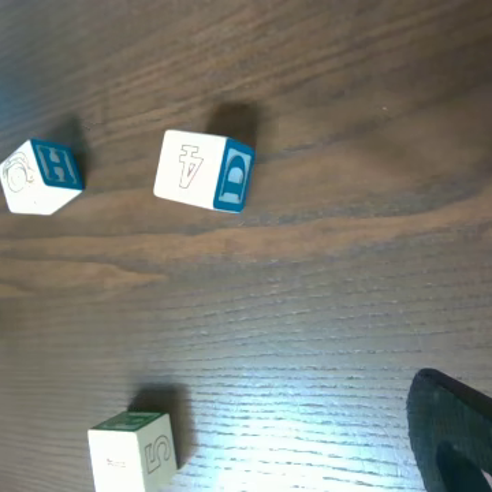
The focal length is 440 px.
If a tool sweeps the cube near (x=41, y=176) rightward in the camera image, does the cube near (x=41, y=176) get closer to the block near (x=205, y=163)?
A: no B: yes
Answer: B
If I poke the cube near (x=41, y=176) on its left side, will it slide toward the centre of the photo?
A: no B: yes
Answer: B
